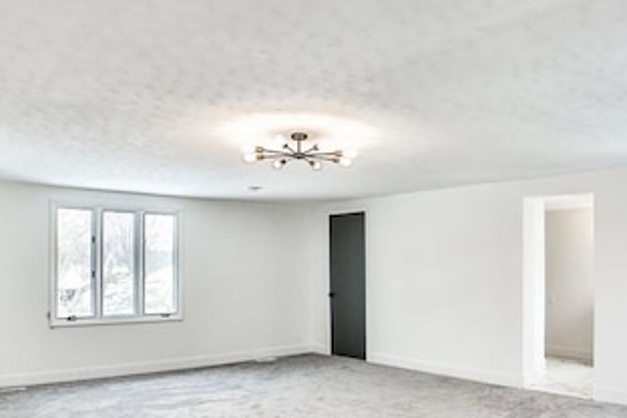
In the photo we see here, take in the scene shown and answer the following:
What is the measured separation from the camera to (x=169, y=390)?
6.63 m

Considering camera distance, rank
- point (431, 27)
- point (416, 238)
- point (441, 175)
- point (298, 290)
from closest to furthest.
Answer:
1. point (431, 27)
2. point (441, 175)
3. point (416, 238)
4. point (298, 290)

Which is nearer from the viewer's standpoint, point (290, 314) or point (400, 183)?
point (400, 183)

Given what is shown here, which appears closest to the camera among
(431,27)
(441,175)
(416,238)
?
(431,27)

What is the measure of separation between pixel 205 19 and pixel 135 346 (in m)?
6.14

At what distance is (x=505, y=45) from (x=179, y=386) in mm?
5412

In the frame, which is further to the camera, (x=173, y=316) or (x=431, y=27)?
(x=173, y=316)

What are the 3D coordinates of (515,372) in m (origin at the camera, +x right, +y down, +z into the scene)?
(2.25, 1.82, 6.53)

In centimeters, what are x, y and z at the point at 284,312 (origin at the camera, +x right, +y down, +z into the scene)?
(-41, 157, 924)

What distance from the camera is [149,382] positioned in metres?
7.13

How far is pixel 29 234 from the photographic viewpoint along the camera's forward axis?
7.36m

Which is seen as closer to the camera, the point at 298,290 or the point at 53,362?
the point at 53,362

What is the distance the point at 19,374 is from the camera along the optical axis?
23.4 ft

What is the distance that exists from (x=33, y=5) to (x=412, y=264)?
6078 millimetres

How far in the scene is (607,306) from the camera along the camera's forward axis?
573 centimetres

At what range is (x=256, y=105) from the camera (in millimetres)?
3830

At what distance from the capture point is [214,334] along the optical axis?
28.1 feet

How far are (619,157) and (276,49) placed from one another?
146 inches

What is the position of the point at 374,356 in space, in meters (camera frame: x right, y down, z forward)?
(0.86, 2.05, 8.34)

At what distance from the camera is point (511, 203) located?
6814 mm

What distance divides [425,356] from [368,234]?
1.93 meters

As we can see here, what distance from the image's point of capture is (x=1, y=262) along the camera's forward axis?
23.5 ft

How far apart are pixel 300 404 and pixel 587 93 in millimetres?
3817
